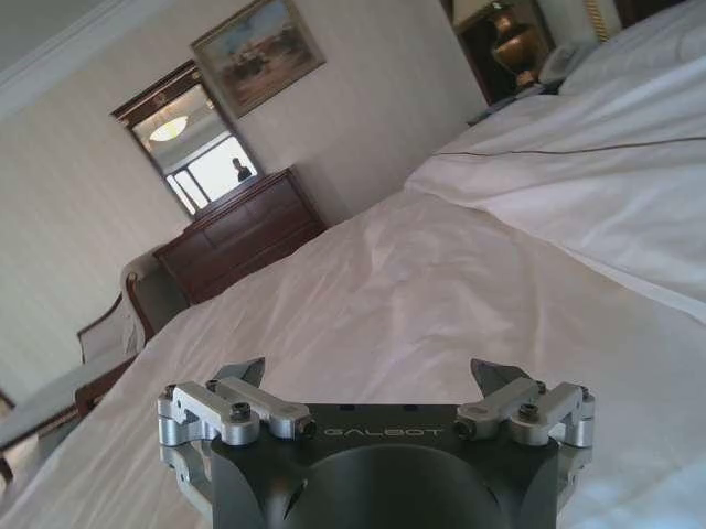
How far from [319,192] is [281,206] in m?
0.532

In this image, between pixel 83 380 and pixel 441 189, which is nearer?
pixel 441 189

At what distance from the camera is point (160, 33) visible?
3066 millimetres

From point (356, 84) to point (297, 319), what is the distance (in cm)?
279.1

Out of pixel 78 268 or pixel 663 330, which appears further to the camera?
pixel 78 268

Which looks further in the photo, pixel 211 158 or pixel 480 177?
pixel 211 158

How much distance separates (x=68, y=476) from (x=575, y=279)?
92.3 cm

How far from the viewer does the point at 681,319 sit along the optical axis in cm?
37.2

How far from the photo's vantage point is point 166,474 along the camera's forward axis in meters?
0.599

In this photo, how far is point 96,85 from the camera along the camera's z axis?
10.259 feet

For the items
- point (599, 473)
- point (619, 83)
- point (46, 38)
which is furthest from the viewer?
point (46, 38)

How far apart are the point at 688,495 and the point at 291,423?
27.6 cm

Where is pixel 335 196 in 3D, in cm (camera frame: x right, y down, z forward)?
(-9.9, -57.3, 346.7)

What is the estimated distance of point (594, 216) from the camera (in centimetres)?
49.1

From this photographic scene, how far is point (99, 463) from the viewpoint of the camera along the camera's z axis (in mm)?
784

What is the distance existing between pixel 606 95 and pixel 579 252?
1.347 feet

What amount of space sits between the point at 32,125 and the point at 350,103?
2.362 metres

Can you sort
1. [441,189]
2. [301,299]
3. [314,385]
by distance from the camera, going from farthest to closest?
[441,189] > [301,299] > [314,385]

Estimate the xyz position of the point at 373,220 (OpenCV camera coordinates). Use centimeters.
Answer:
(7.4, -14.0, 128.4)

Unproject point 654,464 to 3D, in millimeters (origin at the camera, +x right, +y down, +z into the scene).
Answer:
(201, 129, 282)

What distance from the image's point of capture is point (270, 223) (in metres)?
3.030

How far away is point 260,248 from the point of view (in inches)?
120.92

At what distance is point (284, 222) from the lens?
9.950 ft
